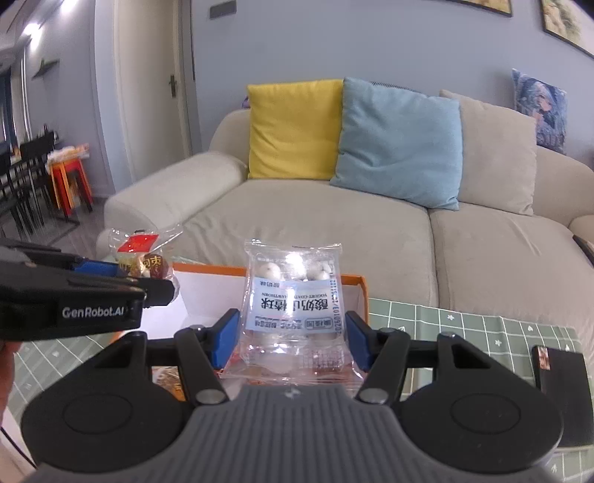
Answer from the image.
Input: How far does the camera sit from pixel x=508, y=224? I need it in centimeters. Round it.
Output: I'd estimate 67 cm.
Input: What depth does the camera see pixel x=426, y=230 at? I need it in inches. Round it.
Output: Maybe 27 in.
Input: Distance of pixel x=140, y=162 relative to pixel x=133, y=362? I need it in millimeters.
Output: Around 2603 mm, point to point.
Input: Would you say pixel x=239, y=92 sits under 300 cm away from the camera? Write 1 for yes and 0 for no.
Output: 1
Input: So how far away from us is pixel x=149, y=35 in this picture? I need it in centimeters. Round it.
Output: Estimated at 171 cm.
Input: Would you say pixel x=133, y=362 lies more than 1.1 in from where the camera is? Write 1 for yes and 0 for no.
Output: 1
